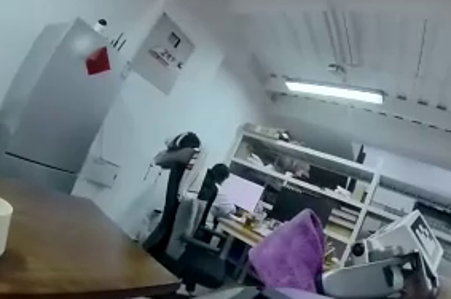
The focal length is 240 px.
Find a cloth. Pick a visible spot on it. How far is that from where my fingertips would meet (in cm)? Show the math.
Where the fingertips would meet: at (272, 281), depth: about 11.0 cm
Cloth: at (287, 258), depth: about 19.3 cm
Forward = object depth - fingertip depth = 19.3 - 11.0 = 8.3 cm
Right of the fingertips: about 1.9 cm
Down from the fingertips: about 2.0 cm
Straight-line distance = sqrt(forward^2 + right^2 + down^2) = sqrt(8.3^2 + 1.9^2 + 2.0^2) = 8.7 cm
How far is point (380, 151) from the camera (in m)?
3.680
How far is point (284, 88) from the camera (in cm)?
404.9
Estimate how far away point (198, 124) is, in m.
2.913
